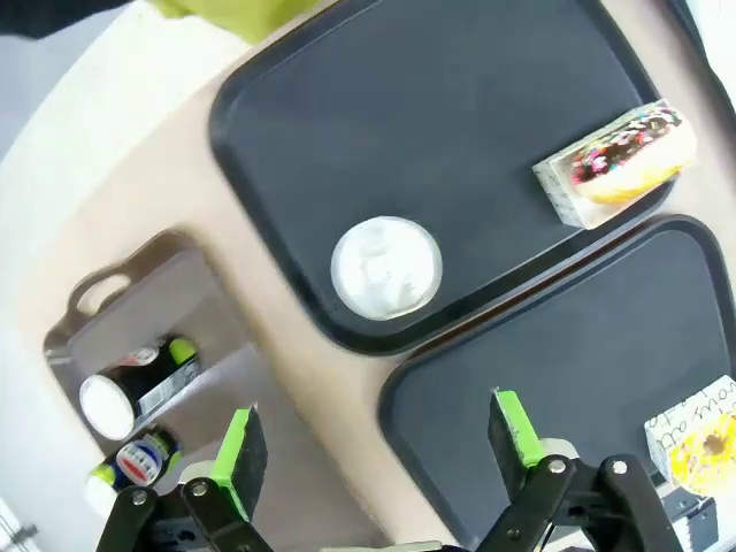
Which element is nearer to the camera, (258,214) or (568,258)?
(568,258)

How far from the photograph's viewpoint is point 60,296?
38.8 centimetres

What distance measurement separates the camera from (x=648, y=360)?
0.31 metres

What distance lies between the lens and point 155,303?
36.4cm

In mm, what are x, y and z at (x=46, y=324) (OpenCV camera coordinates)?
(-394, 53, 402)

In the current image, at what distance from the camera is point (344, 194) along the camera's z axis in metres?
0.32

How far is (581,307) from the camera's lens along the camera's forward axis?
12.18 inches

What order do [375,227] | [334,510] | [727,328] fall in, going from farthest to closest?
1. [334,510]
2. [727,328]
3. [375,227]

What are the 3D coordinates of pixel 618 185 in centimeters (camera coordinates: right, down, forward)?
(14.7, -5.6, 21.0)

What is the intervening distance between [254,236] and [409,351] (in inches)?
6.28

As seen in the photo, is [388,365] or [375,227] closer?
[375,227]

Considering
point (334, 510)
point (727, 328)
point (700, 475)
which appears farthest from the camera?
point (334, 510)

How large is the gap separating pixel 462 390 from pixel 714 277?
0.26m

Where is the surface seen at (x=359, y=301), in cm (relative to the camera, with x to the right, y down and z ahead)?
(-0.5, 1.0, 21.3)

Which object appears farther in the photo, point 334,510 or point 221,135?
point 334,510

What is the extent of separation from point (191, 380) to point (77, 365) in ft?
0.62

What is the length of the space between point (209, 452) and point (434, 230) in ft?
1.04

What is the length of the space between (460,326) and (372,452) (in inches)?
5.76

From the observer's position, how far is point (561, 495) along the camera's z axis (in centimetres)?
8.1

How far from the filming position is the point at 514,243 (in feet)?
1.00

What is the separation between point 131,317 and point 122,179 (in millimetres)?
137

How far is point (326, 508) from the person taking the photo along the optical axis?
15.18 inches

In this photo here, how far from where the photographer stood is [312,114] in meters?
0.31
